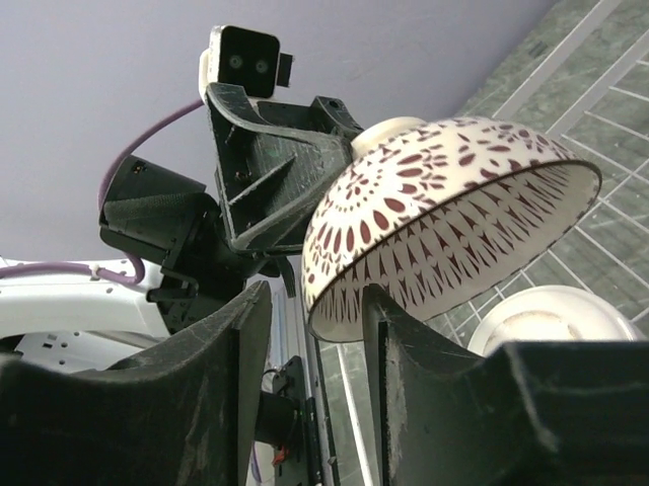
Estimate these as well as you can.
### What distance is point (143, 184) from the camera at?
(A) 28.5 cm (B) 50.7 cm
A

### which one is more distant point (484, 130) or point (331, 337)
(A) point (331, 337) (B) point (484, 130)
A

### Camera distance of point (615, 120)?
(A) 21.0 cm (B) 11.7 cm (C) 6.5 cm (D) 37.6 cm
D

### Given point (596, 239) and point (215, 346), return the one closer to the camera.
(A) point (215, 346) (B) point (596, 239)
A

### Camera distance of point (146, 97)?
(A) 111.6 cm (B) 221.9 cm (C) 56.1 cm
C

